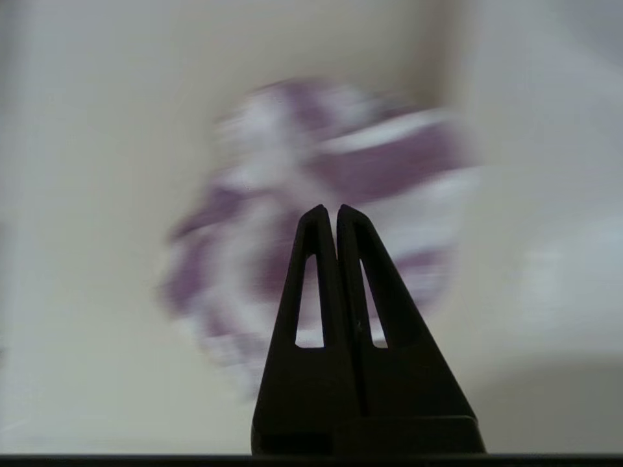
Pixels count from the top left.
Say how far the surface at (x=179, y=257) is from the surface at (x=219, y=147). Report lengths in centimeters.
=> Best guess: 6.8 centimeters.
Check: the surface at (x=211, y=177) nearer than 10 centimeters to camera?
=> No.
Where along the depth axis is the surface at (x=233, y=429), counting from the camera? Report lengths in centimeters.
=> Its depth is about 25.6 centimeters.
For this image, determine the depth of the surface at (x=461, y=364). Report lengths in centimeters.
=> Approximately 31.6 centimeters.
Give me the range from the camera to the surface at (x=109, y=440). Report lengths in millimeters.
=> Depth: 246 millimeters.
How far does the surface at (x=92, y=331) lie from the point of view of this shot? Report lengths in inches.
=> The surface at (x=92, y=331) sits about 9.4 inches away.
